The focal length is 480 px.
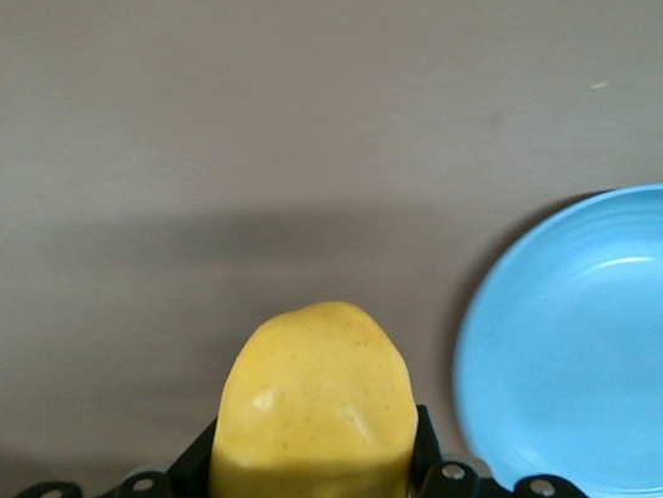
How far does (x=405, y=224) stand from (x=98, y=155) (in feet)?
0.607

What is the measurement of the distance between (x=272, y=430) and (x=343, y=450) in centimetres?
2.0

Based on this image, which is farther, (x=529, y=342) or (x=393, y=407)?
(x=529, y=342)

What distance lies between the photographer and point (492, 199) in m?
0.255

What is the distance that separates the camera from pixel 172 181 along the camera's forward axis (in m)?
0.282

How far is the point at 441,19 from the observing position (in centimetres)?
24.9

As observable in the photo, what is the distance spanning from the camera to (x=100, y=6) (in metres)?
0.277

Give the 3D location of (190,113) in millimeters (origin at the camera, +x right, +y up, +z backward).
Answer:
(-80, 77, -276)

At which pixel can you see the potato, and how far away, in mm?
(315, 433), 127 mm

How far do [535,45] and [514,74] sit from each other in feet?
0.058

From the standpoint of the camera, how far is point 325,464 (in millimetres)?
124

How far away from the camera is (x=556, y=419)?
10.13 inches

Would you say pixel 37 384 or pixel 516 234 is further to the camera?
pixel 37 384

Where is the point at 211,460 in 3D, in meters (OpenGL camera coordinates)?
(-0.032, -0.056, -0.128)

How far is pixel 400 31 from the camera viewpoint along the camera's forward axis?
9.94 inches

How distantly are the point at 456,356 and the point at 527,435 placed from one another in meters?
0.059

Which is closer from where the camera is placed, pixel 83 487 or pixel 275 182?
pixel 275 182

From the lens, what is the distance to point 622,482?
25.4 cm

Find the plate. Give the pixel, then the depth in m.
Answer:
(609,351), 0.249 m
